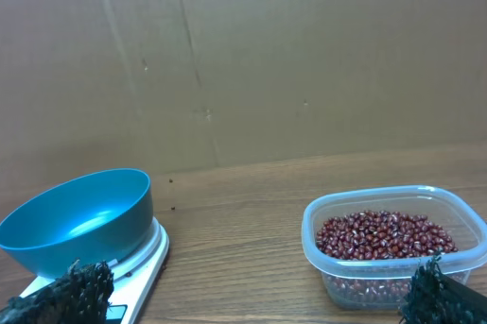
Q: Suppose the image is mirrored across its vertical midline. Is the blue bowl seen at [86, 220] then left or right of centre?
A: right
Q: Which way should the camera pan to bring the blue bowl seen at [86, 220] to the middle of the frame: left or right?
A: left
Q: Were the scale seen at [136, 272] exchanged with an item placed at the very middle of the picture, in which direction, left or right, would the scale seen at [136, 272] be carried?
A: right
